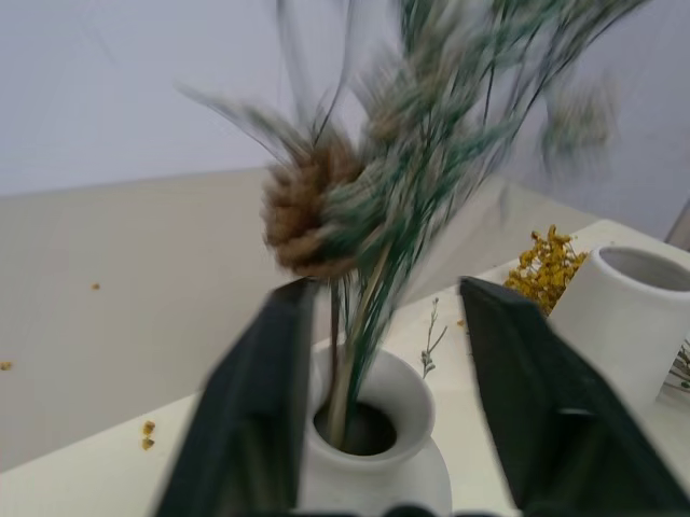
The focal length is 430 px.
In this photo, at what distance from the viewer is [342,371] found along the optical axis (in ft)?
0.436

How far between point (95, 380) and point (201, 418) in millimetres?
278

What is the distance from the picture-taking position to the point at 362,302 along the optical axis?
112 millimetres

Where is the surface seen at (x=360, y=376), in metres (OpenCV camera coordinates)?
(0.005, 0.037, 0.136)

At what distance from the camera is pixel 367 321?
12.3cm

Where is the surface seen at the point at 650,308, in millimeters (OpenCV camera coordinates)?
(156, 25, 214)

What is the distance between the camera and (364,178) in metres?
0.098

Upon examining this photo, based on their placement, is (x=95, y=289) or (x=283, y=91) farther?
(x=283, y=91)

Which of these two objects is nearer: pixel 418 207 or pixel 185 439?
pixel 185 439

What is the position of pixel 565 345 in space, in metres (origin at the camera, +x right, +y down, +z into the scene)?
(0.038, 0.015, 0.073)

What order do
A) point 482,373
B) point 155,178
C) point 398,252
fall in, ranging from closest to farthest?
point 482,373
point 398,252
point 155,178

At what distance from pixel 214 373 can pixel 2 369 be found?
309 millimetres

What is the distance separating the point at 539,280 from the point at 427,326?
4.25 inches

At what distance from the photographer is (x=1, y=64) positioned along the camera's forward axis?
425mm

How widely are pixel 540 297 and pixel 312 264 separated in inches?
13.32

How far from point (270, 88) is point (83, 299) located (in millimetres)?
394

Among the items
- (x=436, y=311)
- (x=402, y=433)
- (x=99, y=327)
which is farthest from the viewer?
(x=436, y=311)

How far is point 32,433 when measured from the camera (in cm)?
25.0

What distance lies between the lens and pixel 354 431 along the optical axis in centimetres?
14.3

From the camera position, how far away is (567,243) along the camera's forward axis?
0.395m

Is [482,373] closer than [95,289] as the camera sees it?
Yes

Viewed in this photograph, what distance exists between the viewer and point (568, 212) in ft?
2.313

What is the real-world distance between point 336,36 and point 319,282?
0.639 metres
